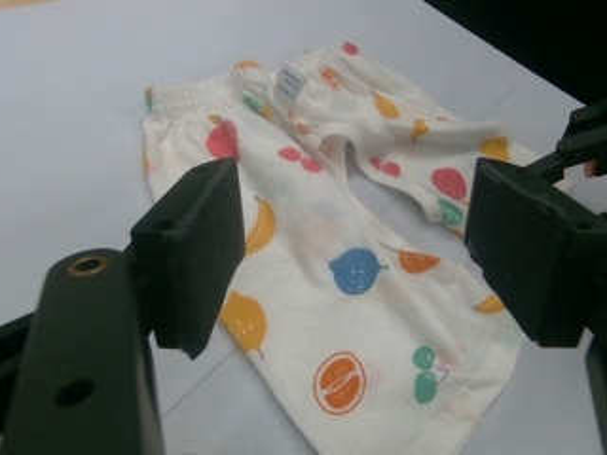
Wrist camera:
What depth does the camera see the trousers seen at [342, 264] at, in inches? Seen from the camera, the trousers seen at [342, 264] lies at a depth of 9.8 inches.
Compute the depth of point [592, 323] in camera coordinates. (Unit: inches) Looking through the camera, point [592, 323] is about 3.0 inches away.
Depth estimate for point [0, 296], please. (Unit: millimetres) Seen from the camera, point [0, 296] lies at a depth of 196 millimetres.
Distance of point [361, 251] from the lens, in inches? The estimated depth of point [361, 251] from the camera is 10.2 inches.
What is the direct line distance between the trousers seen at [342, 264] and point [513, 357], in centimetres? The 3D distance between the trousers seen at [342, 264] and point [513, 357] comes to 11.6 centimetres.
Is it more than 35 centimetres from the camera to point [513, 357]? No.
